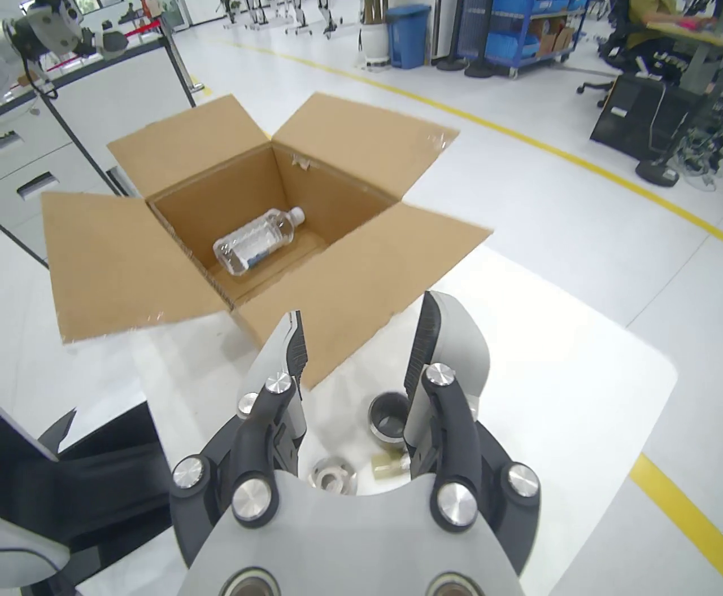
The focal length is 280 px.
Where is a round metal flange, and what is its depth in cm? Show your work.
Position in the image: (332, 474)
Edge pixels: (313, 468), (356, 481)
Size in the image = sqrt((356 - 313)^2 + (481 - 468)^2) = 45 px
Actual size: about 5.1 cm
Depth = focal length * actual size / size in the image = 280 * 5.1 / 45 = 31.7 cm
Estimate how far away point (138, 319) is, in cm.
22.6
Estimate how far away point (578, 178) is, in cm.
162.1
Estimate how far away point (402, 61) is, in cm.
281.9
